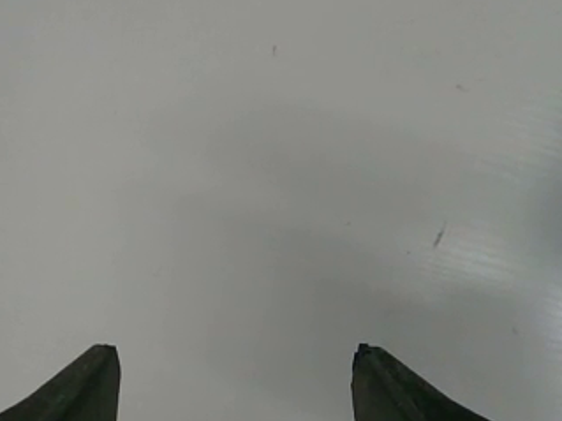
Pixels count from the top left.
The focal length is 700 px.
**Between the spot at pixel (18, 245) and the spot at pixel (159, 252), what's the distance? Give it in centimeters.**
~10.1 centimeters

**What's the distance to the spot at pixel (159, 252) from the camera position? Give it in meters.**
~0.395 meters

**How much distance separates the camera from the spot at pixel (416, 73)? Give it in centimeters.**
~35.8 centimeters

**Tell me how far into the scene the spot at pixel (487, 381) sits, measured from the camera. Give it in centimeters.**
~33.2 centimeters

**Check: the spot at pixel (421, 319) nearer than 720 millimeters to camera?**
Yes

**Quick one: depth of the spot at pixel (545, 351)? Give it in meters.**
~0.325 meters

